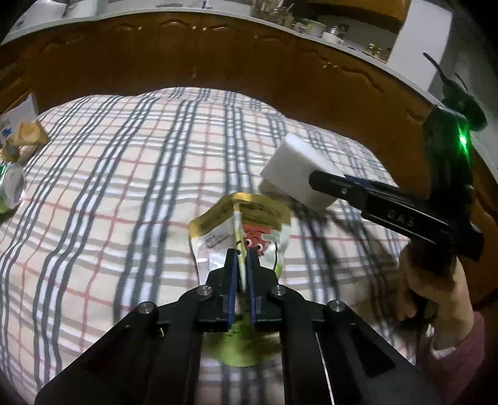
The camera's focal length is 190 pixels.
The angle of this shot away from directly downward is 41 deg.
